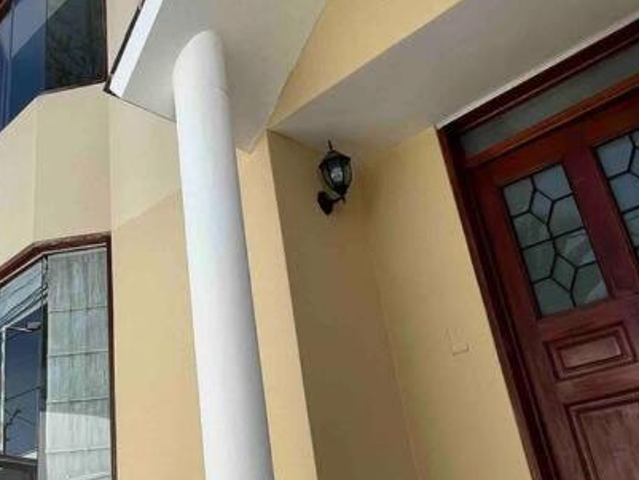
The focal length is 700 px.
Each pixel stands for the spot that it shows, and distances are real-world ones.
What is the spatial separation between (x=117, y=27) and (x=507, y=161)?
9.30 ft

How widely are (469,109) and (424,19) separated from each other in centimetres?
73

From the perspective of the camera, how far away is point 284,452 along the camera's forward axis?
3.12 m

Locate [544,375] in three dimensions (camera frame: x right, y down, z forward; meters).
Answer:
(0.92, 0.58, 3.43)

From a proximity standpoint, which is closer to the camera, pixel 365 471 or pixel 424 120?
pixel 365 471

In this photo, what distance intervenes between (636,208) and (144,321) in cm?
240

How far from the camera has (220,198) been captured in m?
2.81

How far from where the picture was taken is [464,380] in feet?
11.5

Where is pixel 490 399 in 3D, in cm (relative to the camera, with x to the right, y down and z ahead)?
(70, 69, 343)

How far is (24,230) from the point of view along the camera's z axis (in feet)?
14.2

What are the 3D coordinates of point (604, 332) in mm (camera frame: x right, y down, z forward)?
(1128, 370, 3344)

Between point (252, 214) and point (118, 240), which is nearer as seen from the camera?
point (252, 214)

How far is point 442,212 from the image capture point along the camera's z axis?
12.3ft

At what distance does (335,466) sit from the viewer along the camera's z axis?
3089mm

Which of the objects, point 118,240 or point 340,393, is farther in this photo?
point 118,240

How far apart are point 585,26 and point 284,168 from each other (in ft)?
4.73

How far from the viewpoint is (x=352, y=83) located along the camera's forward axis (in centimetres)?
340

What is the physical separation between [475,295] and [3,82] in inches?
159

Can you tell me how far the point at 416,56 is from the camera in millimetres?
3324

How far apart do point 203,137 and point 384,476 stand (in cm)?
168

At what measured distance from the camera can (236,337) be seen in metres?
2.60
